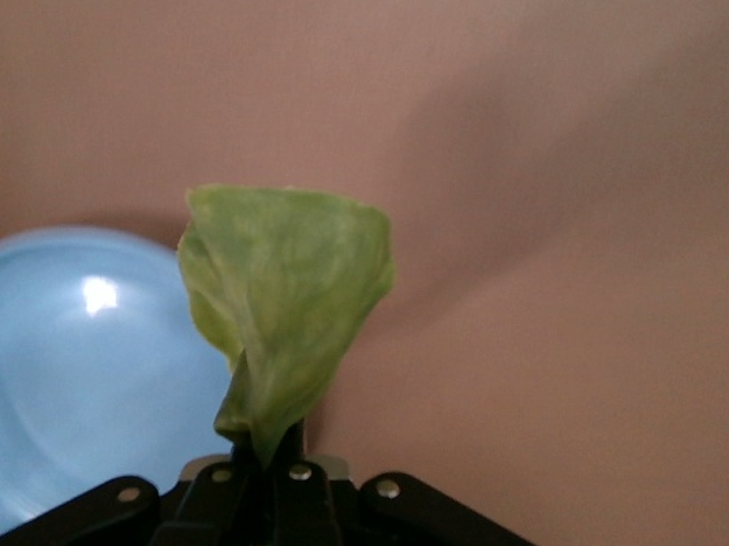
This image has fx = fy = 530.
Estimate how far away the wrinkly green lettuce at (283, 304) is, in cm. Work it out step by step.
Physical size ≈ 7.0 cm
Endpoints: (275, 450), (290, 188)
Size in the image = √((290 - 275)² + (450 - 188)²) = 262 px
Distance from the camera = focal length · physical size / size in the image = 530 · 7.0 / 262 = 14.2 cm
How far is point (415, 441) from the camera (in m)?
0.278
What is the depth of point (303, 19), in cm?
23.7
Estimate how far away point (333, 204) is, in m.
0.146
